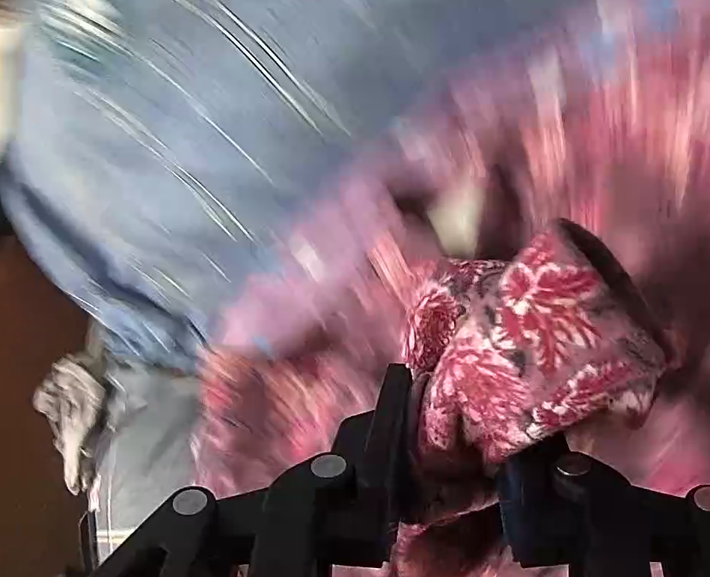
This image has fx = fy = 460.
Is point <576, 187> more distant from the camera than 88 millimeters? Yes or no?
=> yes
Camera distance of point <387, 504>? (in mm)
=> 78 millimeters
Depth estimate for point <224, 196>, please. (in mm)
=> 382 millimeters
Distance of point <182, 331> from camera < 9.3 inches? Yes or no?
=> no
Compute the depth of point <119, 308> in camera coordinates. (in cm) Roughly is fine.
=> 57 centimeters
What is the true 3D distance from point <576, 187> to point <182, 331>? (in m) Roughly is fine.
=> 0.53 meters
